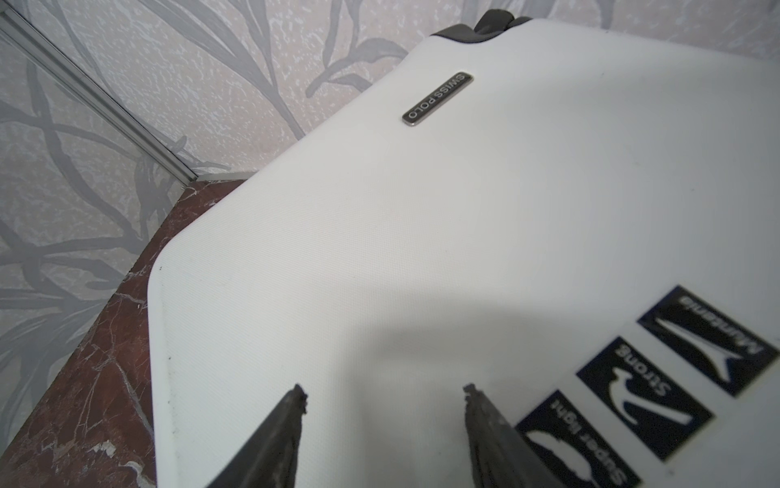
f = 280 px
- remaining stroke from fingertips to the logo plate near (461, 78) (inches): 6.5
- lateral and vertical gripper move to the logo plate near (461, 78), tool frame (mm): right 61; up 99
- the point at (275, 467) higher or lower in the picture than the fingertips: lower
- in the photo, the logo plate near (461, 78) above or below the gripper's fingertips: above
